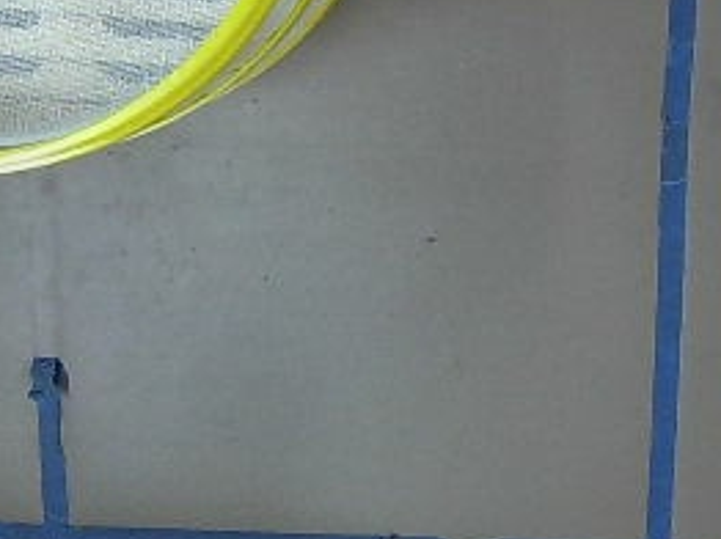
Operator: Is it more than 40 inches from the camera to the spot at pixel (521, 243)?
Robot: nope
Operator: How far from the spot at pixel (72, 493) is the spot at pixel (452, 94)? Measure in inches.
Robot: 8.9
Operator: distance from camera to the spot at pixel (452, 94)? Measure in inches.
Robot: 18.9
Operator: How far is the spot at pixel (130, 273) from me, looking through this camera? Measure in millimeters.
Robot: 523
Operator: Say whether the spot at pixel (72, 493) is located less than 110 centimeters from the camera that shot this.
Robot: yep
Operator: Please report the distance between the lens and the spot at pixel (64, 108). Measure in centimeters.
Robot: 41.5
